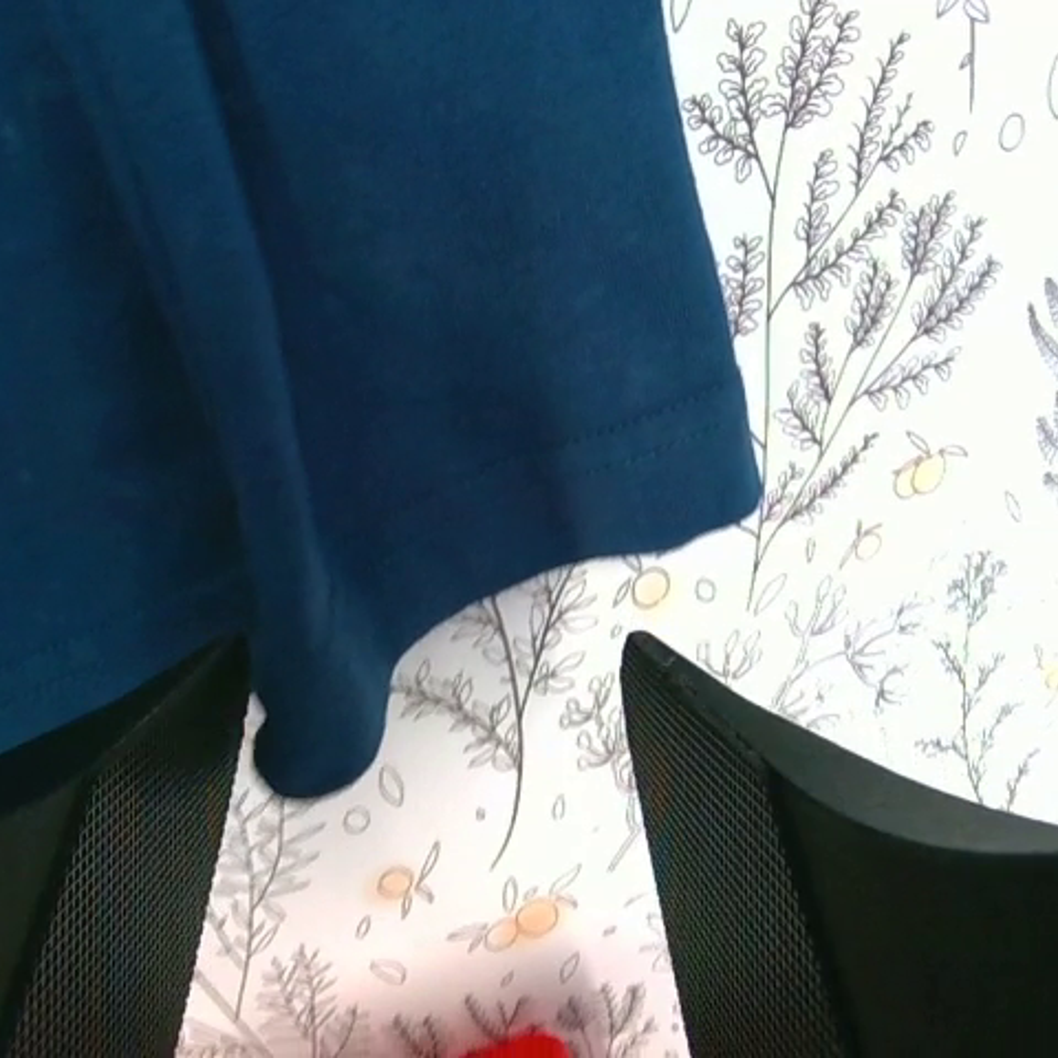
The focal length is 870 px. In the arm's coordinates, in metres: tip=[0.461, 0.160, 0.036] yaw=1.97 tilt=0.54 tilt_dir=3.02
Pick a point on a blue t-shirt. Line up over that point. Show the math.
Blue t-shirt: pixel (173, 325)
Where the gripper would land: (410, 608)
Gap right in the image ≈ -0.038 m
Gap up in the image ≈ 0.054 m
Image right, in the arm's axes = (cos(yaw), sin(yaw)) = (cos(1.97), sin(1.97)) = (-0.389, 0.921)
Image up, in the arm's axes = (-sin(yaw), cos(yaw)) = (-0.921, -0.389)
Move = gap right · image right + gap up · image up = -0.038 · (-0.389, 0.921) + 0.054 · (-0.921, -0.389) = (-0.035, -0.056) m
New position = tip + move = (0.461, 0.160) + (-0.035, -0.056) = (0.426, 0.104) m
Length of the move = √((-0.035)² + (-0.056)²) = 0.066 m
Already lined up (within 0.02 m)? 0.066 ≥ 0.02, so no
